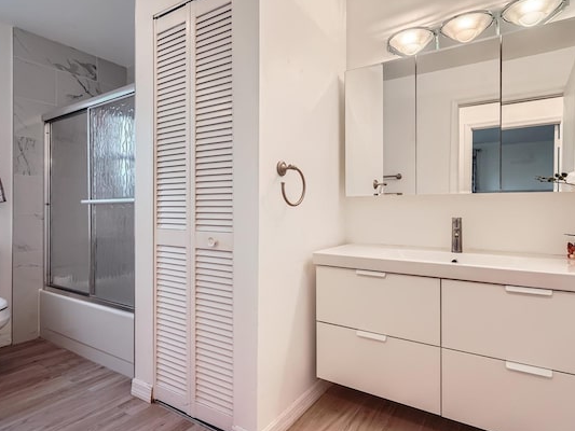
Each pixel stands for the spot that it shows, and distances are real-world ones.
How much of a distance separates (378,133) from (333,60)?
505 mm

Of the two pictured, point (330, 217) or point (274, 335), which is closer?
point (274, 335)

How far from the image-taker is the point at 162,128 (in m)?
1.80

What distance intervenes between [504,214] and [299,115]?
1.15 m

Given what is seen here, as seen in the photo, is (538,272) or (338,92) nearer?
(538,272)

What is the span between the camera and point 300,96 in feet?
5.50

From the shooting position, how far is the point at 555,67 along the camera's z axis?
1481 mm

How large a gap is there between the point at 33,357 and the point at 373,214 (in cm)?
258

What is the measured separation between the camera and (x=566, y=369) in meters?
1.15

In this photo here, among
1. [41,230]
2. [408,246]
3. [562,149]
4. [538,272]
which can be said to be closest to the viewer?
[538,272]

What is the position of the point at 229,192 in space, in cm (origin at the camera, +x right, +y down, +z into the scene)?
(-26, -10, 153)

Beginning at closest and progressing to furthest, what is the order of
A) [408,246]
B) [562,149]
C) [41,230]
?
[562,149] < [408,246] < [41,230]

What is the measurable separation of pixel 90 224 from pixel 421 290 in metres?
2.40

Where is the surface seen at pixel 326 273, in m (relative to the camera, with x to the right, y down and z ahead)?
(0.20, 0.29, 1.69)

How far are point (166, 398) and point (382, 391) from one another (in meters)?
1.10

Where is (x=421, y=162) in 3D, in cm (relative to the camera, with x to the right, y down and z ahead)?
(74, -30, 183)

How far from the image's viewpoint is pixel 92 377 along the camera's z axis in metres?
2.15

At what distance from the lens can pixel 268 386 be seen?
1.47 m

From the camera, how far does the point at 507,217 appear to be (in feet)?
5.38

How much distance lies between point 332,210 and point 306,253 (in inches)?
14.7

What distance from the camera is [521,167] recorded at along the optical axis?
154 centimetres

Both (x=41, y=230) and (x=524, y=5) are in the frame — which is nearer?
(x=524, y=5)

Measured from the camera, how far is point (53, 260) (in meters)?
2.90
